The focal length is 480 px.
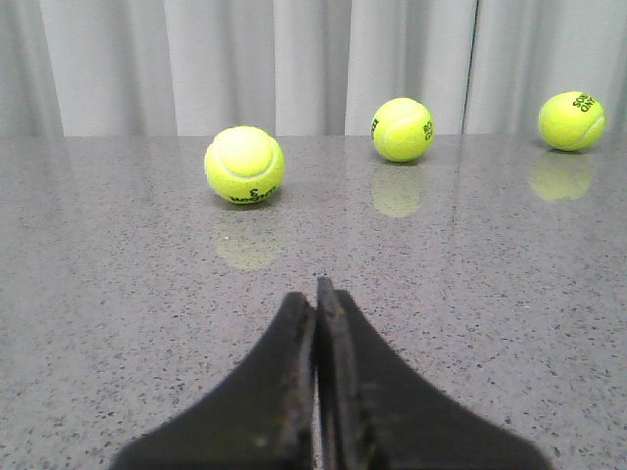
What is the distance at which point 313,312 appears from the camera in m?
0.115

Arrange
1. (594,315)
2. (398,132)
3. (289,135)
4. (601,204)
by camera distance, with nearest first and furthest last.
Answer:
(594,315)
(601,204)
(398,132)
(289,135)

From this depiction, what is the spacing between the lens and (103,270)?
0.315m

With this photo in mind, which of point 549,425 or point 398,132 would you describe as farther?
point 398,132

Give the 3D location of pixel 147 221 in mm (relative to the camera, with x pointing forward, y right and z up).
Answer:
(386, -134, -7)

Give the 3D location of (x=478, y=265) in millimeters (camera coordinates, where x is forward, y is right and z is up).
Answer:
(315, 107, -34)

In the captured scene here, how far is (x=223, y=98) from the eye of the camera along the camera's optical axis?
0.638 meters

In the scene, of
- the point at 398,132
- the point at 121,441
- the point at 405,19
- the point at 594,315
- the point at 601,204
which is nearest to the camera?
the point at 121,441

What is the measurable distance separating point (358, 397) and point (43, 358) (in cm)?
22.0

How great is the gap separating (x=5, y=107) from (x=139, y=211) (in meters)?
0.387

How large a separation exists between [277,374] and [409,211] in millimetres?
335

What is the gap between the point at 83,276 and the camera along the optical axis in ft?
1.011

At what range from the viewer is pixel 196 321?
262 mm

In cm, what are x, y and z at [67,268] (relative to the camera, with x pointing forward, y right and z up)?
(31.8, -16.2, -3.6)

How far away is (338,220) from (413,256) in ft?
0.258

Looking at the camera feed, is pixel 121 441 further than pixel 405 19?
No

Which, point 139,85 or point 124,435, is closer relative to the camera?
point 124,435

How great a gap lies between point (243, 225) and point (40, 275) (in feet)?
0.460

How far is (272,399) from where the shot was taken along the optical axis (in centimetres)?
7.0

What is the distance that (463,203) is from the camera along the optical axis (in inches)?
16.48

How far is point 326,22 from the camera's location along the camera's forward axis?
23.81 inches

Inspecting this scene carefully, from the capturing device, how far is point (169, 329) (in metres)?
0.256

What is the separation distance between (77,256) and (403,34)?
1.524ft
